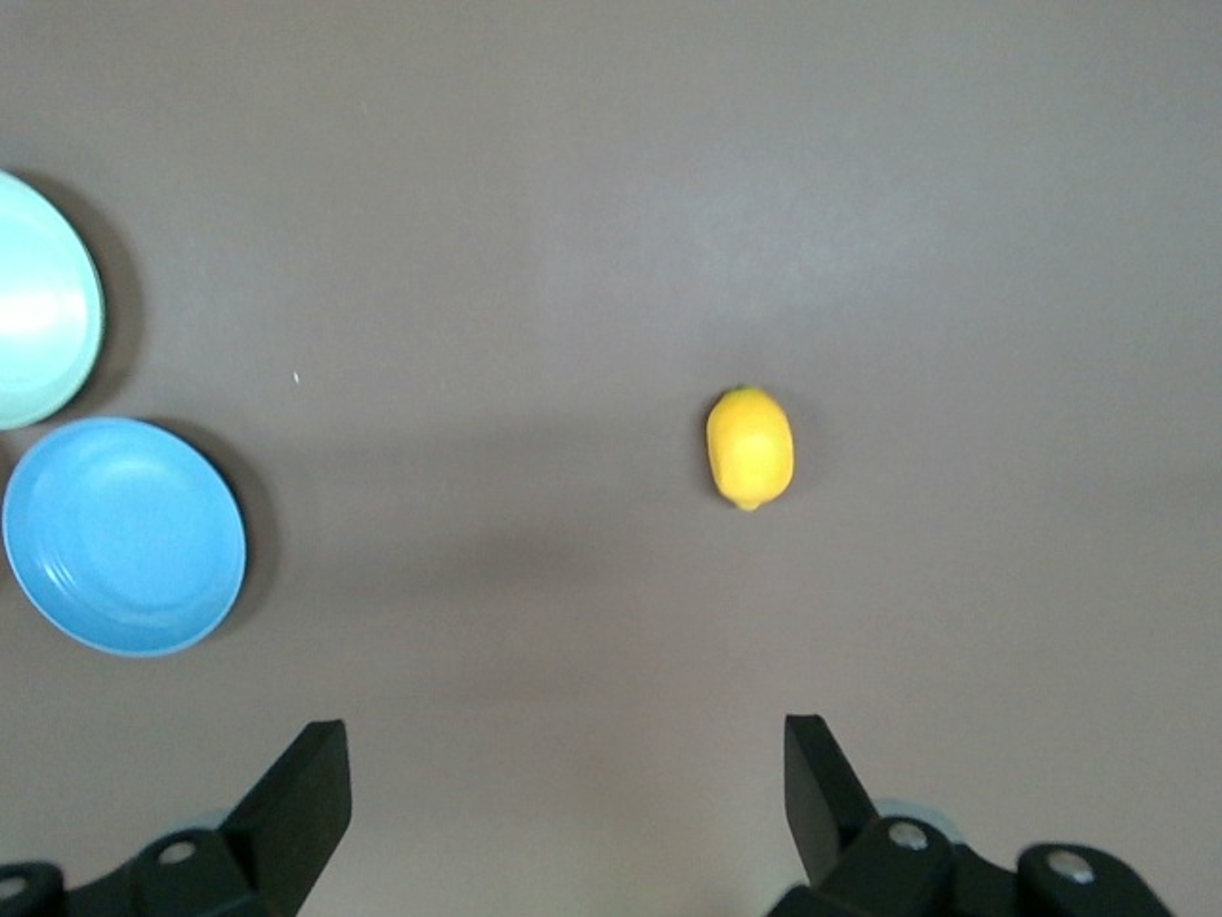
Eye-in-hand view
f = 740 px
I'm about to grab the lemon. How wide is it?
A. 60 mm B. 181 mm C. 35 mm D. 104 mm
A. 60 mm
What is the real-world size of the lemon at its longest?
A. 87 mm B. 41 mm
A. 87 mm
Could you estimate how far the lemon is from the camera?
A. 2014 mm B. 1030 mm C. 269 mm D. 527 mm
D. 527 mm
